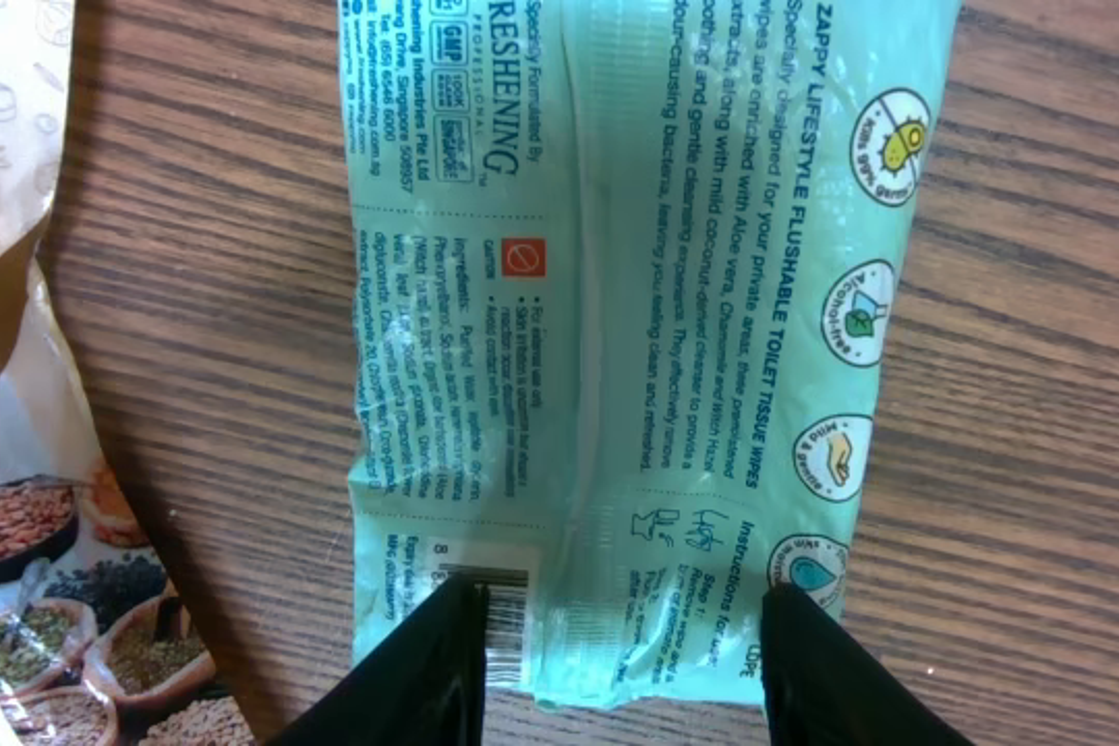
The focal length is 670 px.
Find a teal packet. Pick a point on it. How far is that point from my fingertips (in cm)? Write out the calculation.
Where the fingertips would meet: at (639, 616), depth ≈ 9.5 cm
Teal packet: at (635, 164), depth ≈ 7.5 cm
Forward = object depth - fingertip depth = 7.5 - 9.5 = -2.0 cm
Right of the fingertips ≈ 0.0 cm
Down from the fingertips ≈ -5.8 cm
Total distance = √(forward² + right² + down²) = √((-2.0)² + 0.0² + (-5.8)²) = 6.1 cm
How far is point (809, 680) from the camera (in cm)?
7.2
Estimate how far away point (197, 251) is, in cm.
11.0
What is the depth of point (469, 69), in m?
0.071
